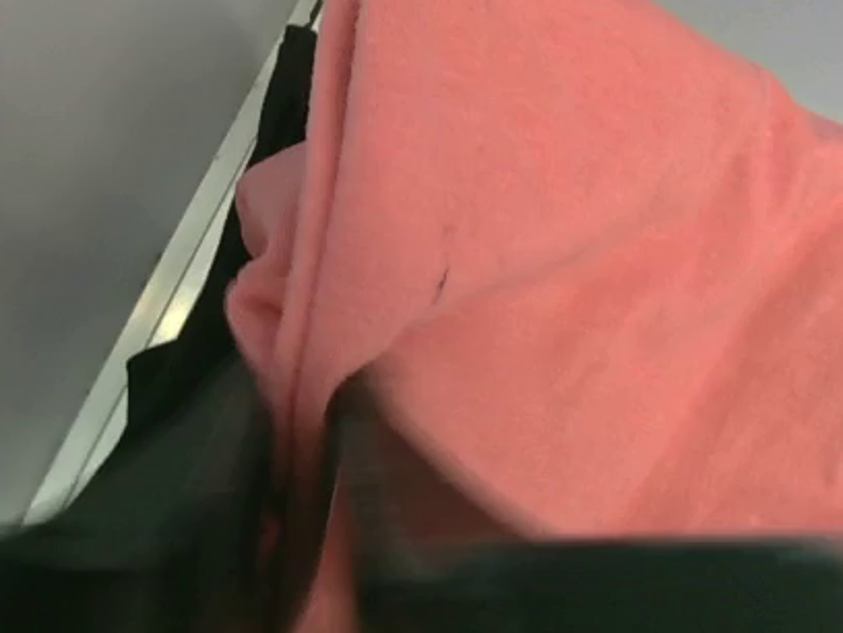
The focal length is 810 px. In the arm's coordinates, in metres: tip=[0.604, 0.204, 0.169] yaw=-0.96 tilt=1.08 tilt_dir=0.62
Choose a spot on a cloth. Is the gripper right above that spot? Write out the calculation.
Cloth: at (538, 143)
Spot straight below the gripper: (303, 367)
Offset right in the image: about 0.043 m
Offset up in the image: about 0.039 m
Image right, in the arm's axes = (cos(yaw), sin(yaw)) = (cos(-0.96), sin(-0.96)) = (0.574, -0.819)
Image up, in the arm's axes = (-sin(yaw), cos(yaw)) = (0.819, 0.574)
Move = offset right * image right + offset up * image up = 0.043 * (0.574, -0.819) + 0.039 * (0.819, 0.574) = (0.057, -0.013) m
Target = tip + move = (0.604, 0.204) + (0.057, -0.013) = (0.661, 0.191) m
Distance to move = sqrt(0.057^2 + (-0.013)^2) = 0.058 m
Lined up (within 0.02 m)? 0.058 >= 0.02, so no
